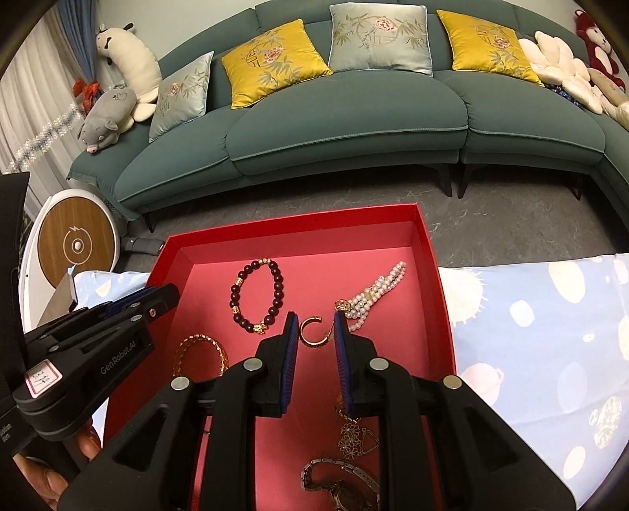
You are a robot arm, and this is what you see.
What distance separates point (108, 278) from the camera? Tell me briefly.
That's 0.295 m.
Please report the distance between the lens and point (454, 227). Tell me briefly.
The depth is 0.669 m.
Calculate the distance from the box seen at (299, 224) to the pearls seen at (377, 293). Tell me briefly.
Roughly 0.082 m in a straight line.
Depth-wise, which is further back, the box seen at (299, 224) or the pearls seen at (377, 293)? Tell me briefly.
Looks like the box.
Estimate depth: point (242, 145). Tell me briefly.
Approximately 0.637 m.
